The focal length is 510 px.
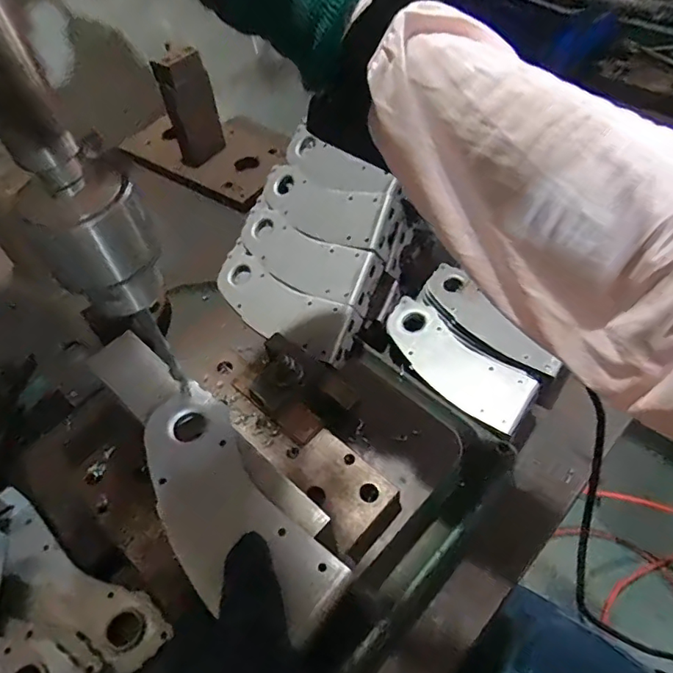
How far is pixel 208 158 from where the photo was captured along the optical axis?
2.669 ft

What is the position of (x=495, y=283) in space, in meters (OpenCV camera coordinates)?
(0.086, -0.029, 0.279)

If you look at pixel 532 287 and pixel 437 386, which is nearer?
pixel 532 287

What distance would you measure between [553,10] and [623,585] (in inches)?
44.21

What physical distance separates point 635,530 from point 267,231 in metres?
1.27

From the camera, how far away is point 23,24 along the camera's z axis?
95.5cm

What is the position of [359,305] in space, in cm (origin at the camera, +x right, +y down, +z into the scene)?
(2.3, -3.1, 51.5)

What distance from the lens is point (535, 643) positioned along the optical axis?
1.761 feet

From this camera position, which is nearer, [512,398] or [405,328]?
[512,398]

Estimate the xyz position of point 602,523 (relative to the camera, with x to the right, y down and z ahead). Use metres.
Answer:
(0.709, 0.498, 1.365)

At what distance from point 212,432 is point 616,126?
0.28 m

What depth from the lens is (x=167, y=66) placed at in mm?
708

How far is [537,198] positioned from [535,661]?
50.2 centimetres

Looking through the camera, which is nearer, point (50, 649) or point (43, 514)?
point (50, 649)

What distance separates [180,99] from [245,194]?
0.16 metres

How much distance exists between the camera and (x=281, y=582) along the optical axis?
0.27 metres

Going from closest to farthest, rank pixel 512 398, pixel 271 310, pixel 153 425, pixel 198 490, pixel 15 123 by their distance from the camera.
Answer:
pixel 15 123 < pixel 198 490 < pixel 153 425 < pixel 512 398 < pixel 271 310

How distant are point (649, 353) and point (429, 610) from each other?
11.57 inches

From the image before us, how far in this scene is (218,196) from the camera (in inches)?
30.52

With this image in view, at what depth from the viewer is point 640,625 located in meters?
1.03

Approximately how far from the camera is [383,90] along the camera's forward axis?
252 mm

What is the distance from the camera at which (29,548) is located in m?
0.41

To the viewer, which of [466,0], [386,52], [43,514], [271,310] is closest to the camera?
[386,52]
